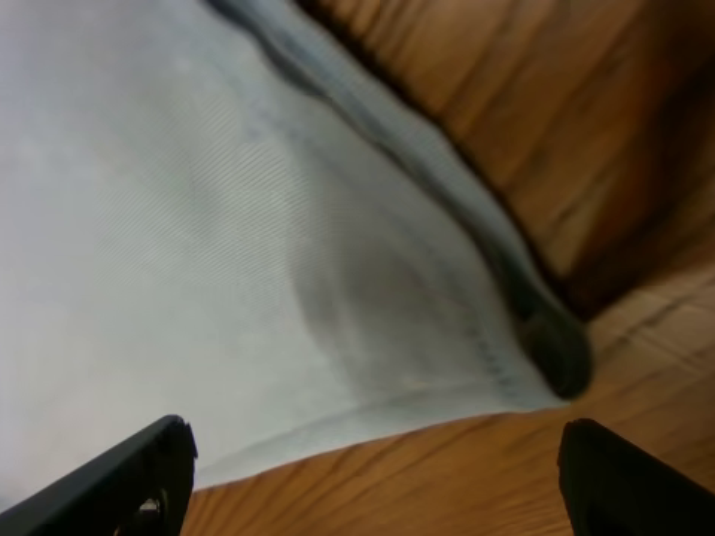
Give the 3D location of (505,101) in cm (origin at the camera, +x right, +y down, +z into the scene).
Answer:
(2.5, -2.8, 8.0)

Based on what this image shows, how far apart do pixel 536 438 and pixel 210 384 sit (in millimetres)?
114

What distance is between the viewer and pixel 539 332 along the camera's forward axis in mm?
106

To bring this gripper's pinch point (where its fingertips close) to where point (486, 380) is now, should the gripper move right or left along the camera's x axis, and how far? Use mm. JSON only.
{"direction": "right", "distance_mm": 29}

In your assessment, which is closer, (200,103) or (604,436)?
(604,436)

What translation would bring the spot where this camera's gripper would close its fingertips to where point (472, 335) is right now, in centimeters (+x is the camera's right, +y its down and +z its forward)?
(2.4, -1.9, 1.8)

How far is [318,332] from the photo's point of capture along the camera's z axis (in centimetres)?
13.7

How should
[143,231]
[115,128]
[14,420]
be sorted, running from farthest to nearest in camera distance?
1. [14,420]
2. [143,231]
3. [115,128]

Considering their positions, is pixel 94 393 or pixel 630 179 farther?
pixel 94 393

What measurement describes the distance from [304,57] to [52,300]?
151 millimetres

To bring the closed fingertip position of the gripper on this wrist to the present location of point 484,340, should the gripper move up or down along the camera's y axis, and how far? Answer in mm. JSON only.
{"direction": "up", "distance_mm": 18}

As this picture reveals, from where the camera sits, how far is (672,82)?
69mm

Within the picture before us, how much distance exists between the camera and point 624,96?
0.073 m

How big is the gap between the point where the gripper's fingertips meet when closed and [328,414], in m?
0.069

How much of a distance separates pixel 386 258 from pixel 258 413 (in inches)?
3.90

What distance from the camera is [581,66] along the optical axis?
7.3 cm

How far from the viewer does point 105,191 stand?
0.439ft

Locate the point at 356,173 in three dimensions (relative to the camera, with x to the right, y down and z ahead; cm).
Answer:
(0.0, -1.9, 9.9)

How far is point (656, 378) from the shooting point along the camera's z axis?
104 millimetres

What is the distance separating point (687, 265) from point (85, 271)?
0.556ft

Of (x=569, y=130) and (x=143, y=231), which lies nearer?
(x=569, y=130)

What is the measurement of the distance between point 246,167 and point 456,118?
4.9 centimetres

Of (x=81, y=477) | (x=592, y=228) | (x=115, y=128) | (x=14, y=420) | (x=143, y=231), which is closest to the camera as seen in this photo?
(x=81, y=477)

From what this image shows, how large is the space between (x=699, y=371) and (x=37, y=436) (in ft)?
1.149

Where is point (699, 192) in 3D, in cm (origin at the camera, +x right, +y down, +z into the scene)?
(5.7, -1.2, 7.7)

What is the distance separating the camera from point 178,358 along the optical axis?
0.176 m

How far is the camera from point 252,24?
0.289 ft
